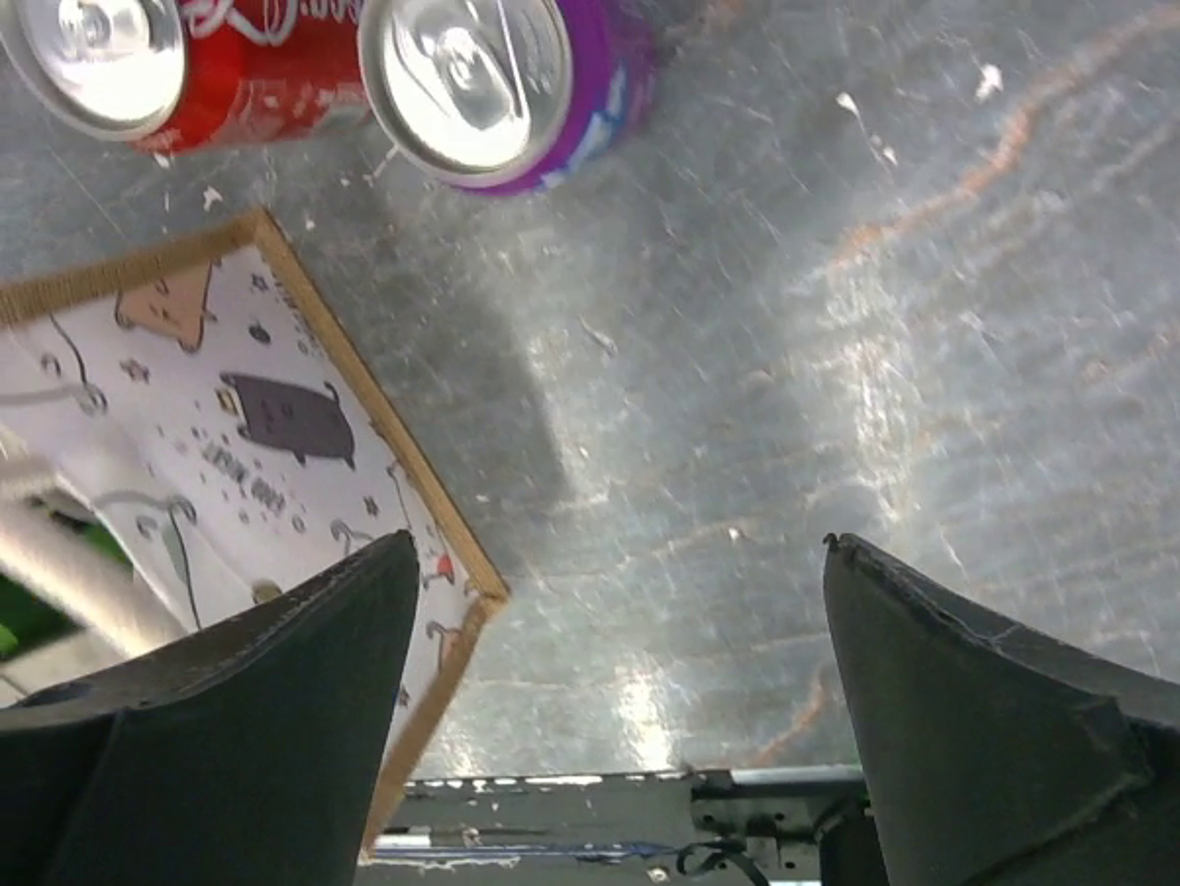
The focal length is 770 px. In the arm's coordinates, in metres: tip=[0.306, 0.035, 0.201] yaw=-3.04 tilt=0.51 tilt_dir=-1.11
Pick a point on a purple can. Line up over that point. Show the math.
Purple can: at (491, 79)
Spot straight below the gripper: (707, 332)
Offset right in the picture ≈ -0.046 m
Offset up in the picture ≈ 0.089 m
Picture right, in the arm's axes = (cos(yaw), sin(yaw)) = (cos(-3.04), sin(-3.04)) = (-0.995, -0.101)
Picture up, in the arm's axes = (-sin(yaw), cos(yaw)) = (0.101, -0.995)
Move = offset right × picture right + offset up × picture up = -0.046 × (-0.995, -0.101) + 0.089 × (0.101, -0.995) = (0.055, -0.084) m
New position = tip + move = (0.306, 0.035) + (0.055, -0.084) = (0.361, -0.049) m
Length of the move = √(0.055² + (-0.084)²) = 0.100 m
Lined up before moving (within 0.02 m)? 0.100 ≥ 0.02, so no
